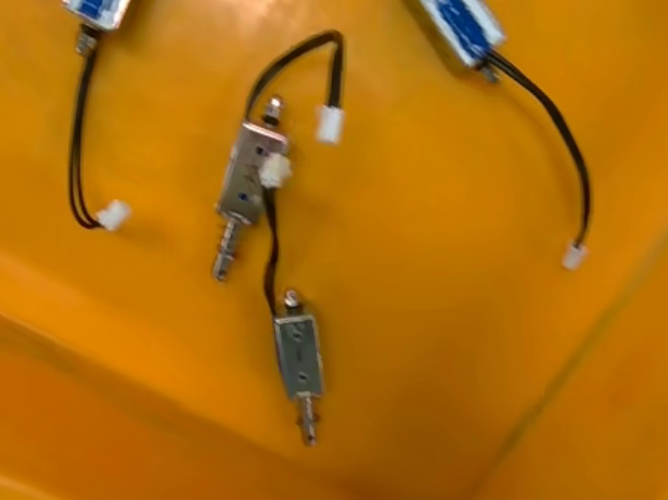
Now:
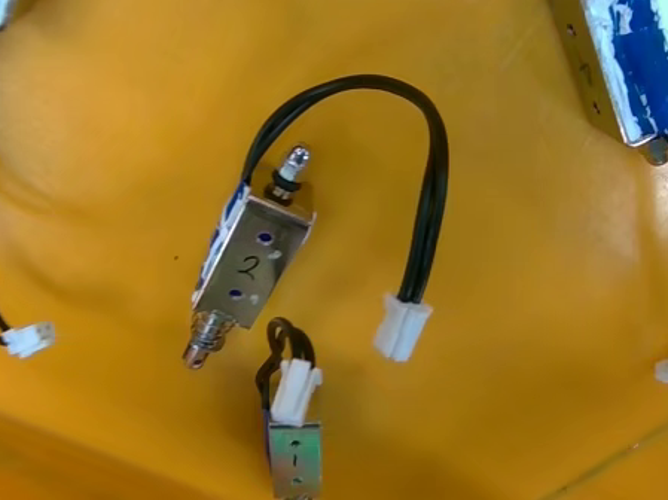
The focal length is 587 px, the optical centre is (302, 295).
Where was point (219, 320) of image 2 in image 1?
[234, 222]
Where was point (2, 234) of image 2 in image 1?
[93, 189]
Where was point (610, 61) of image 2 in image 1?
[440, 19]
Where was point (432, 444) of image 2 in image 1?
[412, 360]
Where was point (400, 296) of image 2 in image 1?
[326, 103]
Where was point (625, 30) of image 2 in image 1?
[443, 2]
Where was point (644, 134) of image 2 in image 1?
[472, 57]
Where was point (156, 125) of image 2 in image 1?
[191, 103]
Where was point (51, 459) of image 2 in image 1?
[113, 387]
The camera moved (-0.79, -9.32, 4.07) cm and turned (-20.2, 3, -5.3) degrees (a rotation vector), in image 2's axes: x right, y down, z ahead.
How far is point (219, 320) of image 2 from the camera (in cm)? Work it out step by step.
In image 1: (234, 222)
Lens distortion: small
With the camera's turn undone = (234, 222) rotated by (20.2, -3, 5.3) degrees = (211, -18)
Shift in y = -18 - 320 = -338 px
Pixels from centre = -18 - 295 = -313 px
Depth = (focal length × move down - pixels from centre × move ahead) / shift = (587 × (-9.32) - (-313) × 4.07) / (-338) = (-5470.84 - (-1273.91)) / (-338) = -4196.93 / (-338) = 12.4 cm
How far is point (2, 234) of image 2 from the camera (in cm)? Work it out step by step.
In image 1: (93, 189)
Lens distortion: small
With the camera's turn undone = (93, 189) rotated by (20.2, -3, 5.3) degrees = (46, -81)
Shift in y = -81 - 234 = -315 px
Pixels from centre = -81 - 295 = -376 px
Depth = (focal length × move down - pixels from centre × move ahead) / shift = (587 × (-9.32) - (-376) × 4.07) / (-315) = (-5470.84 - (-1530.32)) / (-315) = -3940.52 / (-315) = 12.5 cm
